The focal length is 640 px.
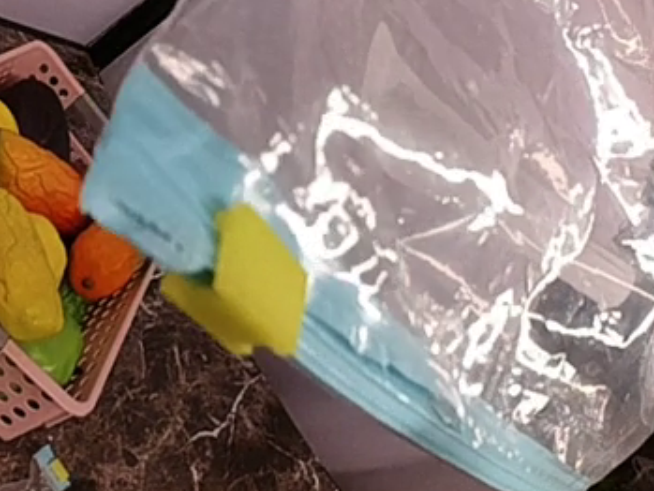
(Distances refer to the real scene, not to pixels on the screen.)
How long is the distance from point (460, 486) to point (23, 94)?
671 mm

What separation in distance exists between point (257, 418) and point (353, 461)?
0.616 feet

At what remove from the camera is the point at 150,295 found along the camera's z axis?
25.00 inches

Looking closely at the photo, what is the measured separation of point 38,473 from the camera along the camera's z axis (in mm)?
385

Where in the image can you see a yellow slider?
(248, 276)

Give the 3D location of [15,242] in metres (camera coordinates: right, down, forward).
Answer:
(-0.177, 0.002, 0.338)

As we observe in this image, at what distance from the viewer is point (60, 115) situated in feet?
1.665

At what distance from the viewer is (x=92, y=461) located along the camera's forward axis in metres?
0.436

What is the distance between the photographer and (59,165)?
1.431 feet

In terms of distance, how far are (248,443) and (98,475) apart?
0.226 meters

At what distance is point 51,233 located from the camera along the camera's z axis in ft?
1.380

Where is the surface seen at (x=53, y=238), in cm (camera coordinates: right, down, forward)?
(-18.9, -0.1, 41.8)

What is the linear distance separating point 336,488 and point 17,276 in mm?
527

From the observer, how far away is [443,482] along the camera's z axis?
2.569ft

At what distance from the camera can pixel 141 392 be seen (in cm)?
53.5

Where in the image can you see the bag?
(465,102)
